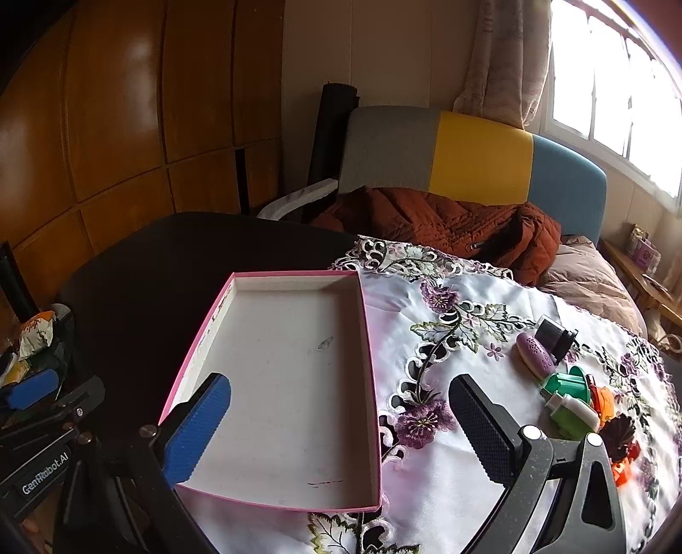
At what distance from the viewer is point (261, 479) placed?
0.17m

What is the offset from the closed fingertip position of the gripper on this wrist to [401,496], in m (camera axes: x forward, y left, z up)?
(0.036, -0.050, -0.125)

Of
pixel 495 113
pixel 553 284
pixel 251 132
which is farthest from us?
pixel 251 132

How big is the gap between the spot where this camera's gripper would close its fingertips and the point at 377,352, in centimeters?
16.9

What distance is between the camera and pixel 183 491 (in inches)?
5.92

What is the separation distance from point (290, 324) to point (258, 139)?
123.6 centimetres

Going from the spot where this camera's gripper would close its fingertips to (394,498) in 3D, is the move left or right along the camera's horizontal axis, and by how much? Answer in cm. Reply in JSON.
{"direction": "right", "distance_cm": 4.4}

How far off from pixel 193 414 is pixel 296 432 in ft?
0.52

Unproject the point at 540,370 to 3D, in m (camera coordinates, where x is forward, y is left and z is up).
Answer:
(0.246, -0.250, -0.090)

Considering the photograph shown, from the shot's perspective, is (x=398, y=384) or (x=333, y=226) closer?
(x=398, y=384)

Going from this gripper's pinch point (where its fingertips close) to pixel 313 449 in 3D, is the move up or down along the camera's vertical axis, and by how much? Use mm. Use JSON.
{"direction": "down", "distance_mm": 93}

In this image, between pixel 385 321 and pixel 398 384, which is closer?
pixel 398 384

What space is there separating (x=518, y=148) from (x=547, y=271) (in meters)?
0.50

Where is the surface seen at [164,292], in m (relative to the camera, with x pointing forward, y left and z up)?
(0.385, 0.304, 0.011)

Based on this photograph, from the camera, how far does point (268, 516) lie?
5.75 inches

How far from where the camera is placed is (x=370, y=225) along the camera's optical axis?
2.459 feet

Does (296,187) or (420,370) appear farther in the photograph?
(296,187)

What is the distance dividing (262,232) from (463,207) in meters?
0.64

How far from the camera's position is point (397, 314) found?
1.110ft

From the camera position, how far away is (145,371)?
0.25 meters

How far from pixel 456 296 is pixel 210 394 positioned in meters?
0.38

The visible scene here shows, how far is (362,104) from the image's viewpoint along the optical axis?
1034 mm

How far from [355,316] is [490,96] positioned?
3.571 ft

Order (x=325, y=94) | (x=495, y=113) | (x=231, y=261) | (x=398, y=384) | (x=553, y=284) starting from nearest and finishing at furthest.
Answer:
(x=398, y=384), (x=231, y=261), (x=553, y=284), (x=495, y=113), (x=325, y=94)

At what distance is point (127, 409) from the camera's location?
0.678 feet

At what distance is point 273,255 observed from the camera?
47.8 centimetres

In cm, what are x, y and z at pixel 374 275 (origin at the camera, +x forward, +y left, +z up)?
(42.1, -5.6, 3.6)
